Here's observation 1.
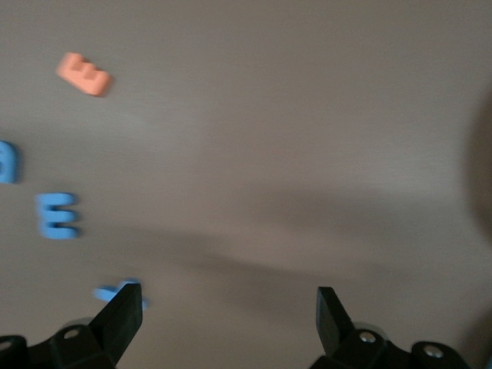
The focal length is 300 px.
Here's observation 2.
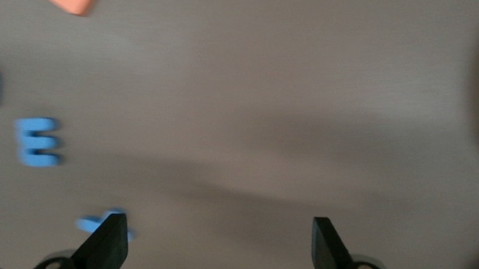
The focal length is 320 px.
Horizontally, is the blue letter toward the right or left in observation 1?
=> left
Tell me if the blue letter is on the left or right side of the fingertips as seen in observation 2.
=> left
